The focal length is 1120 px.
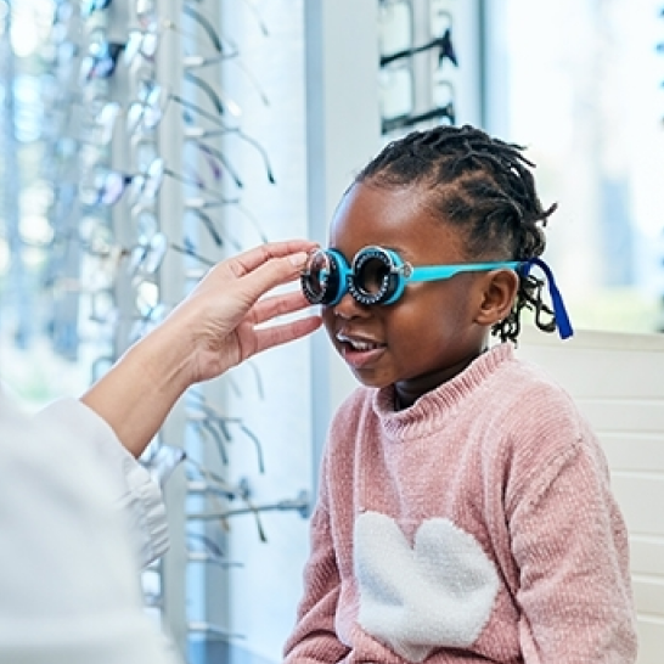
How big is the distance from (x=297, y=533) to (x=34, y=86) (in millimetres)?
2208

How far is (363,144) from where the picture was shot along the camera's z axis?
6.89 feet

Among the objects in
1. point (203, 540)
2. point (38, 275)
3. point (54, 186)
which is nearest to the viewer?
point (203, 540)

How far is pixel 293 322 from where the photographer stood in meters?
1.43

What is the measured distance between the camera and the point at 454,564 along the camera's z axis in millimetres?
1162

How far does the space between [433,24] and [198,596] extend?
1499mm

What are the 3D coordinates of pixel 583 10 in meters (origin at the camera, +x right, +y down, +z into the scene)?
(0.62, -0.79, 2.75)

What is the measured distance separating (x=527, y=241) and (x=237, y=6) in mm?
1624

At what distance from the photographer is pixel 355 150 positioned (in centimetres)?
209

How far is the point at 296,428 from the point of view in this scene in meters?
2.46

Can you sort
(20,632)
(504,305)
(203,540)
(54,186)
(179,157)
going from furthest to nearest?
1. (54,186)
2. (203,540)
3. (179,157)
4. (504,305)
5. (20,632)

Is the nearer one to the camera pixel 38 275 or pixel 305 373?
pixel 305 373

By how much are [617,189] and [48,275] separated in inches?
71.7

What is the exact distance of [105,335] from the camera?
255 cm

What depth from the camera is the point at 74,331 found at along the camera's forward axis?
364 cm

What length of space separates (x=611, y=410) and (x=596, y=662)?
0.54m

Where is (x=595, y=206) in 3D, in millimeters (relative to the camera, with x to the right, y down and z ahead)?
(660, -316, 2807)

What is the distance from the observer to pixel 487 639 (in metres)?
1.14

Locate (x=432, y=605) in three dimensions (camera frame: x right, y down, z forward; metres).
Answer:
(0.10, 0.28, 1.16)

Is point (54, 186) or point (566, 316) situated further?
point (54, 186)

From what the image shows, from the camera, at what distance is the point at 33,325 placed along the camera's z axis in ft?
13.3

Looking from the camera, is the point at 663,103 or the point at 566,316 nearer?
the point at 566,316

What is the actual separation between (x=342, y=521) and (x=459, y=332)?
264mm
